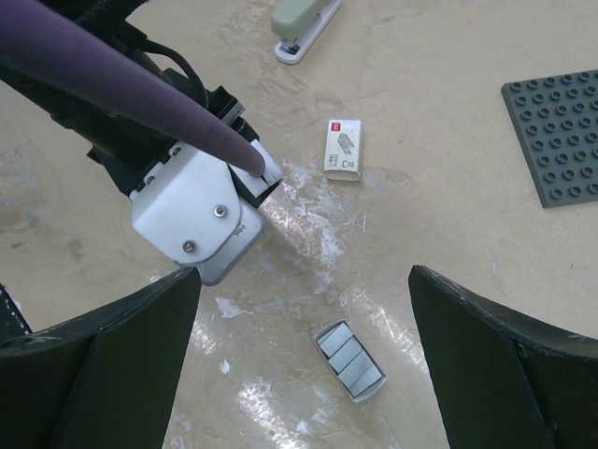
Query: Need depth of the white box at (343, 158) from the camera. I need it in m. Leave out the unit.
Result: 0.329
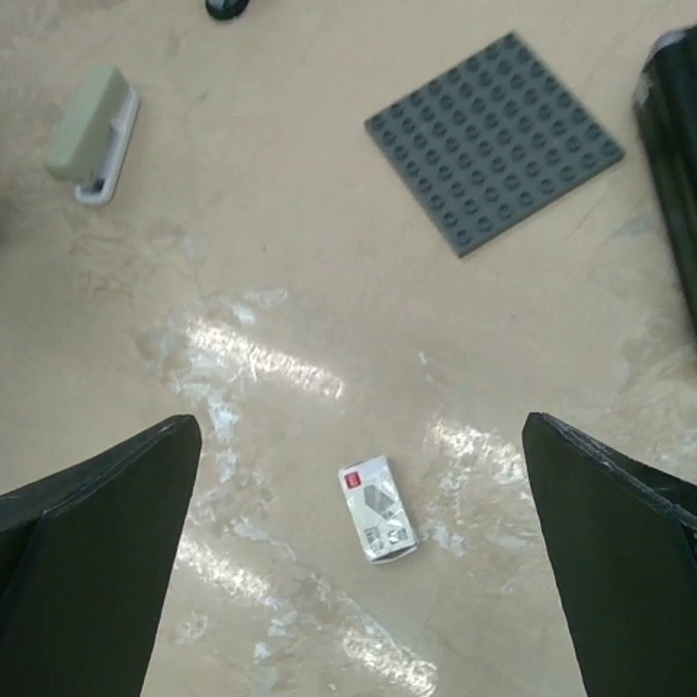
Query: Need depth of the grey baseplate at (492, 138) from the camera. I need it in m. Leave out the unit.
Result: 0.387
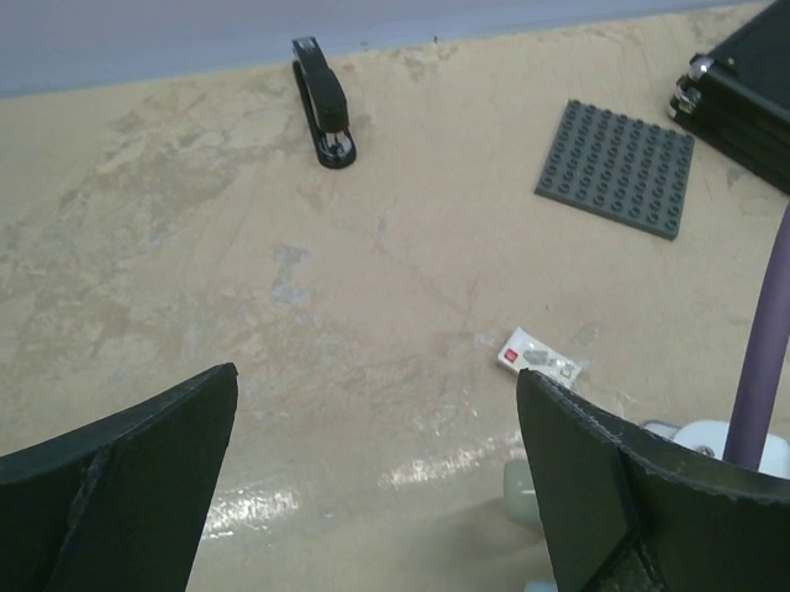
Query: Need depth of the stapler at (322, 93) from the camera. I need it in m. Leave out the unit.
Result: 0.407
